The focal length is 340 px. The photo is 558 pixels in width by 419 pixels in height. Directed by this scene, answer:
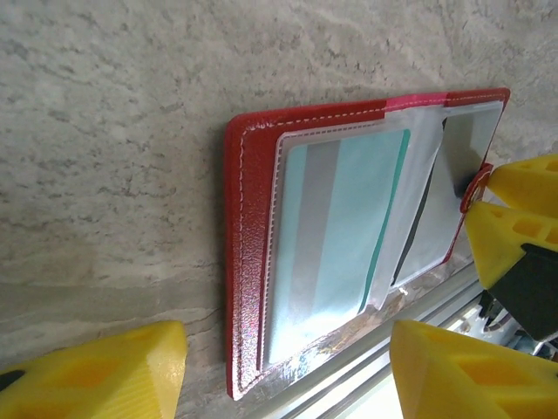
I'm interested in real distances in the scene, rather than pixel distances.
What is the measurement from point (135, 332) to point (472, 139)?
16.1cm

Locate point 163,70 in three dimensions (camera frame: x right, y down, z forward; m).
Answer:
(-0.025, -0.029, 0.070)

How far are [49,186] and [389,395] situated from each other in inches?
12.35

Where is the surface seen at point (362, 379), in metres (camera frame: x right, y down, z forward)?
(0.054, 0.115, 0.230)

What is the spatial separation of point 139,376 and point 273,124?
0.204 ft

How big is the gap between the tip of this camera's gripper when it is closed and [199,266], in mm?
32

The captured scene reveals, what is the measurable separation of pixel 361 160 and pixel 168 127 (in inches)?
2.41

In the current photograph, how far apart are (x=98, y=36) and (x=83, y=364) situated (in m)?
0.065

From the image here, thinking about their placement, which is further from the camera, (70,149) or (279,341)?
(279,341)

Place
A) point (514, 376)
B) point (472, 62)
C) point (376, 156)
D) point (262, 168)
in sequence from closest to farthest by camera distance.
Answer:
point (514, 376) → point (262, 168) → point (376, 156) → point (472, 62)

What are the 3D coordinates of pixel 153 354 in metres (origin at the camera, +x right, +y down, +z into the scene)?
(-0.028, 0.031, 0.074)

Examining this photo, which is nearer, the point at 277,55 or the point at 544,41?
the point at 277,55

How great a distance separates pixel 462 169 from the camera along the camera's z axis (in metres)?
0.167

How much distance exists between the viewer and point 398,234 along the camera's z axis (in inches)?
5.97

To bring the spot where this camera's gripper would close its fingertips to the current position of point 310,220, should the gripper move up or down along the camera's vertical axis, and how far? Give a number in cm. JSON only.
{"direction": "up", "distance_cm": 3.2}

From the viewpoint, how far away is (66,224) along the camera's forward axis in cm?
7.1

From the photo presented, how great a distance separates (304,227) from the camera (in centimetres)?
10.7

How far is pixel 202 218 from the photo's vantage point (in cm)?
9.2

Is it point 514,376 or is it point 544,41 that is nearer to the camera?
point 514,376

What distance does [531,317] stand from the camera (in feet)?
0.510

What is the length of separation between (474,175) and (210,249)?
14.9 cm

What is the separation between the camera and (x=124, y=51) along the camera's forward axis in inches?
2.52

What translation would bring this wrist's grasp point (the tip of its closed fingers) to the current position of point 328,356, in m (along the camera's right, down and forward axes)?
(0.023, 0.043, 0.088)

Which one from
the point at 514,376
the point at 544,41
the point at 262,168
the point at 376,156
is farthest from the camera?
the point at 544,41

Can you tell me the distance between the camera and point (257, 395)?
0.153m

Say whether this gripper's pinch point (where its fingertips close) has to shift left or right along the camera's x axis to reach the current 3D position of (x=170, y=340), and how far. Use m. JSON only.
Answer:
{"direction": "left", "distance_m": 0.029}

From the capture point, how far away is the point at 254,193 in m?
0.089
